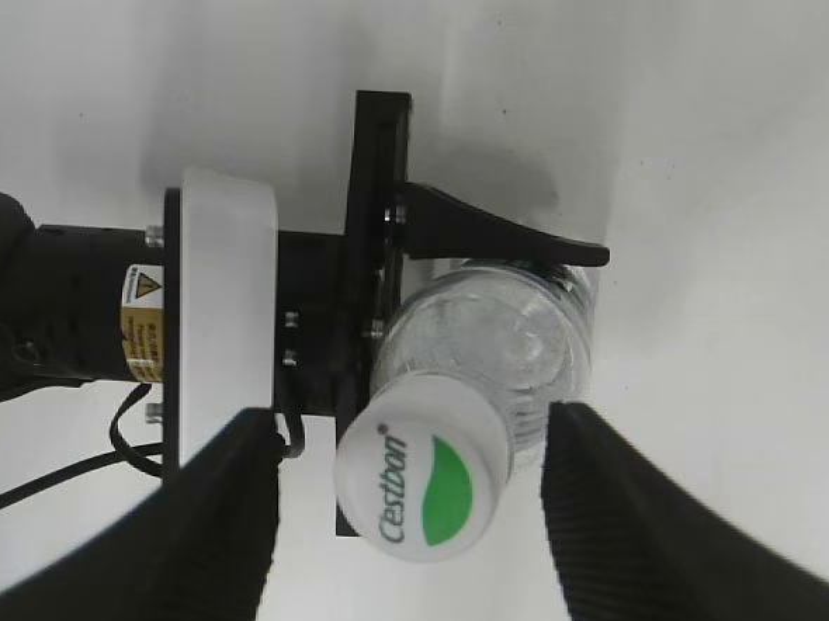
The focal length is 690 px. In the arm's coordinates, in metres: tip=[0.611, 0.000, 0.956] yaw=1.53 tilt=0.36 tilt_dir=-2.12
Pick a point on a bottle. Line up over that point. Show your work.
Bottle: pixel (489, 344)
Spot straight below the gripper: (413, 455)
Offset right in the picture ≈ 0.003 m
Offset up in the picture ≈ 0.005 m
Picture right, in the arm's axes = (cos(yaw), sin(yaw)) = (cos(1.53), sin(1.53)) = (0.041, 0.999)
Picture up, in the arm's axes = (-sin(yaw), cos(yaw)) = (-0.999, 0.041)
Move = offset right · picture right + offset up · picture up = 0.003 · (0.041, 0.999) + 0.005 · (-0.999, 0.041) = (-0.005, 0.003) m
Target = tip + move = (0.611, 0.000) + (-0.005, 0.003) = (0.606, 0.003) m
Length of the move = √((-0.005)² + 0.003²) = 0.006 m
Lined up to begin with (within 0.02 m)? 0.006 < 0.02, so yes
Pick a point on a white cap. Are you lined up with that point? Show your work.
White cap: pixel (423, 457)
Spot straight below the gripper: (413, 455)
Offset right in the picture ≈ 0.004 m
Offset up in the picture ≈ 0.004 m
Picture right, in the arm's axes = (cos(yaw), sin(yaw)) = (cos(1.53), sin(1.53)) = (0.041, 0.999)
Picture up, in the arm's axes = (-sin(yaw), cos(yaw)) = (-0.999, 0.041)
Move = offset right · picture right + offset up · picture up = 0.004 · (0.041, 0.999) + 0.004 · (-0.999, 0.041) = (-0.004, 0.004) m
Target = tip + move = (0.611, 0.000) + (-0.004, 0.004) = (0.607, 0.004) m
Length of the move = √((-0.004)² + 0.004²) = 0.006 m
Lined up (within 0.02 m)? 0.006 < 0.02, so yes
